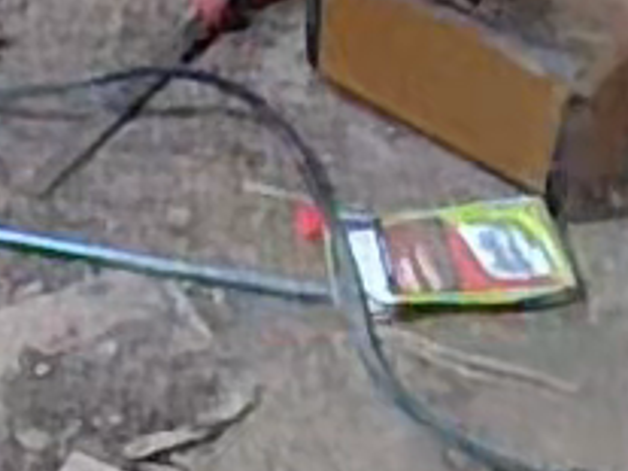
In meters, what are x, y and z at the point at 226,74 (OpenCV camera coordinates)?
(-0.049, -0.090, 0.934)

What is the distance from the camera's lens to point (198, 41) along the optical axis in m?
0.96

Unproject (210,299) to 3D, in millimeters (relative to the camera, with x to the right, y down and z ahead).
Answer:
(-51, 31, 832)

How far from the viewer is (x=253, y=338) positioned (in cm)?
81.1

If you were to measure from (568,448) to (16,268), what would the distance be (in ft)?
0.94

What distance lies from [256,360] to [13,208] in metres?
0.16

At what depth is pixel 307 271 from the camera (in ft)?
2.74

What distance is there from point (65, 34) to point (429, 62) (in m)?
0.23

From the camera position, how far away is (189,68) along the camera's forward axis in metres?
0.94

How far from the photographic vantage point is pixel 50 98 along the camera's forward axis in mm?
920

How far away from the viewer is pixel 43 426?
0.77 metres

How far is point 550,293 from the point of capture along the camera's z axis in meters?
0.82

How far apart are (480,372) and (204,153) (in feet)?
0.65

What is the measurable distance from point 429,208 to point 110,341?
6.75 inches

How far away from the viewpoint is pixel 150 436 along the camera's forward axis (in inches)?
29.95

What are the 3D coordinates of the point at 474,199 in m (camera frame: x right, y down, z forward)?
(0.083, -0.019, 0.874)

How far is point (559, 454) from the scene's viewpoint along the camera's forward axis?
764 mm

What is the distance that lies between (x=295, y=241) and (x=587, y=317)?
0.15m
